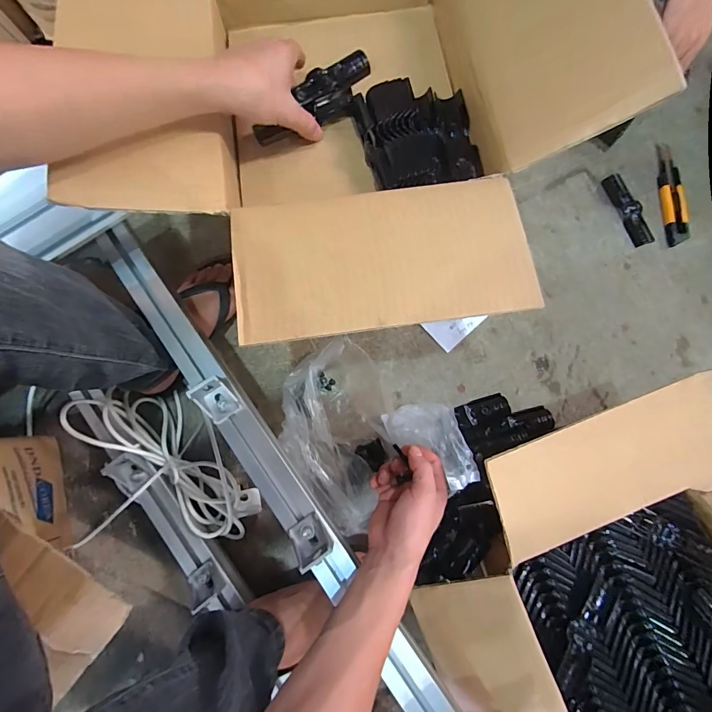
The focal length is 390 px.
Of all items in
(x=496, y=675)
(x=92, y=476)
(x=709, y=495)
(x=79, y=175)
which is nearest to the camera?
(x=79, y=175)

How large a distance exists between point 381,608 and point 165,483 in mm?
342

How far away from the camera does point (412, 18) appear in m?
0.510

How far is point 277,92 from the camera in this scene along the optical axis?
0.381m

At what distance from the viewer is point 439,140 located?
1.454ft

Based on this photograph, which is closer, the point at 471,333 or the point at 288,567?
the point at 288,567

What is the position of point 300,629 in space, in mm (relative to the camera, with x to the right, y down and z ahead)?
(-64, 312, 439)

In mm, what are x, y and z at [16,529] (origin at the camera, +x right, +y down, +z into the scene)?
(-379, 194, 430)

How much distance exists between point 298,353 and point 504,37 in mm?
530

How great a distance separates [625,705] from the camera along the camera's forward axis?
17.40 inches

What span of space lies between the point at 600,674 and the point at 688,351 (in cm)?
47.0

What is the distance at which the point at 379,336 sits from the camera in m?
0.628

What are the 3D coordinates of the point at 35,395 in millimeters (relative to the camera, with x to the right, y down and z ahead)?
(-492, 61, 591)

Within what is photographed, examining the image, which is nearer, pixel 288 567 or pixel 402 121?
pixel 402 121

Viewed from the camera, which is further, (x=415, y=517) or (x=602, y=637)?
(x=602, y=637)

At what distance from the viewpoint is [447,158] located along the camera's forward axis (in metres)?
0.439

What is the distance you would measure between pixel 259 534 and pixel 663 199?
84.9 centimetres

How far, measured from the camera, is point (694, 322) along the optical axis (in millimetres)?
615

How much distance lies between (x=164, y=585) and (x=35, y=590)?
0.152 meters

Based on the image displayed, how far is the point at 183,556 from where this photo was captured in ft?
1.678

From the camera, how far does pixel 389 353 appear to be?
0.624 meters

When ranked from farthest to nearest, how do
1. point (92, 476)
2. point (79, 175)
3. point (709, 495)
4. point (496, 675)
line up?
point (92, 476), point (709, 495), point (496, 675), point (79, 175)

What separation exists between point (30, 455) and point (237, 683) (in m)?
0.424
